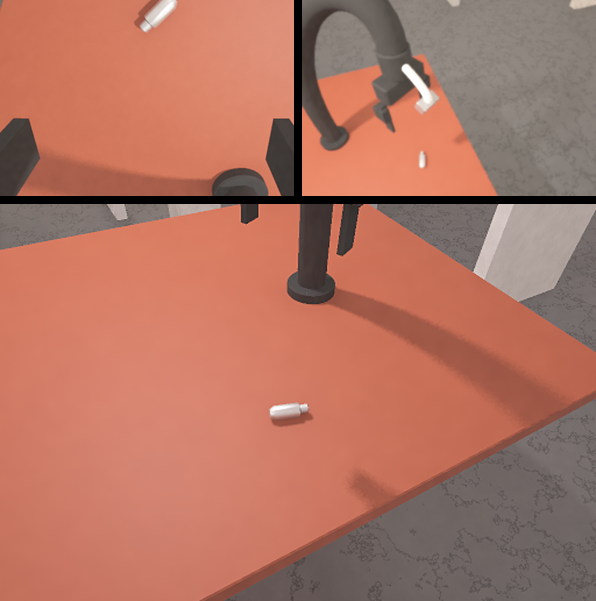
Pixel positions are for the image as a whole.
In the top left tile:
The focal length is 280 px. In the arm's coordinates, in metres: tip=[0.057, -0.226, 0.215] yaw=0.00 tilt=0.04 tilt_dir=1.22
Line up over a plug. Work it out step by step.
Plug: at (159, 12)
Spot straight below the gripper: (163, 20)
Gap right in the picture: about -0.004 m
Gap up in the picture: about 0.013 m
Picture right, in the arm's axes = (cos(yaw), sin(yaw)) = (cos(0.00), sin(0.00)) = (1.000, 0.000)
Picture up, in the arm's axes = (-sin(yaw), cos(yaw)) = (0.000, 1.000)
Move = gap right * picture right + gap up * picture up = -0.004 * (1.000, 0.000) + 0.013 * (0.000, 1.000) = (-0.004, 0.013) m
Target = tip + move = (0.057, -0.226) + (-0.004, 0.013) = (0.053, -0.213) m
Distance to move = sqrt((-0.004)^2 + 0.013^2) = 0.014 m
Lined up already (within 0.02 m)? 0.014 < 0.02, so yes
